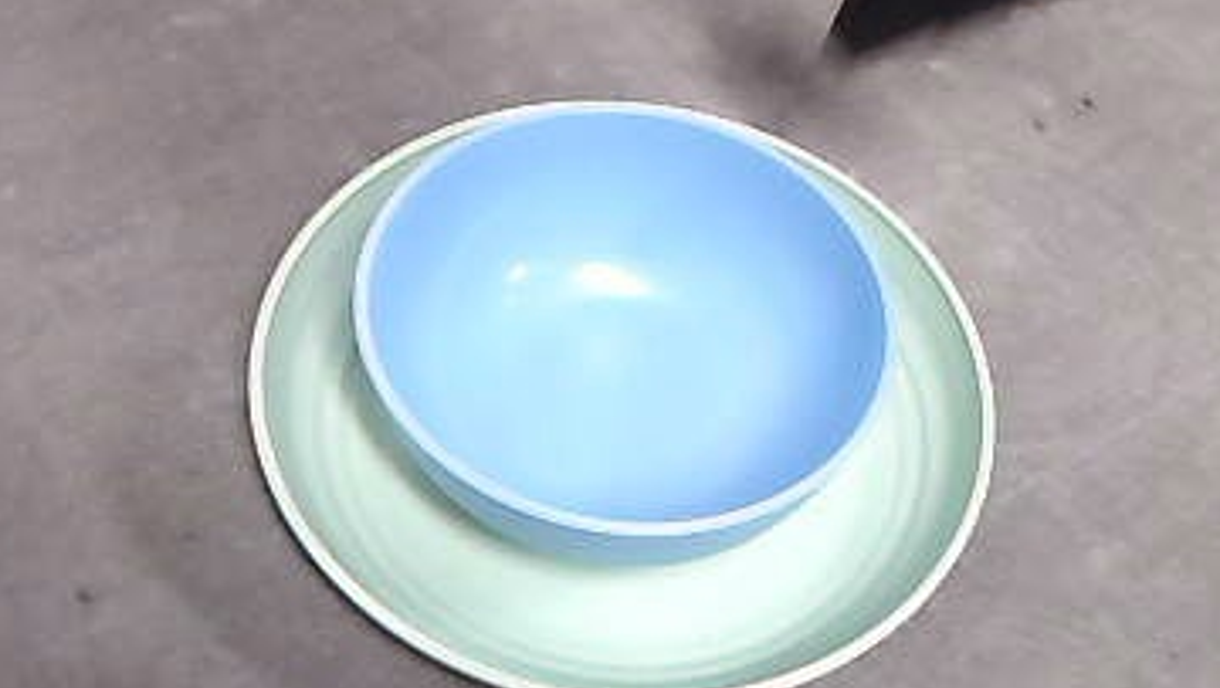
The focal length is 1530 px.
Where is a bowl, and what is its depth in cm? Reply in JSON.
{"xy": [618, 316], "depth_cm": 44.5}
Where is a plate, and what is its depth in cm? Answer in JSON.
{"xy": [747, 621], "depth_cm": 39.9}
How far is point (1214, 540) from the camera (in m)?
0.45
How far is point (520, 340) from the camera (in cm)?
43.2
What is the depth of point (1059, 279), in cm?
49.7
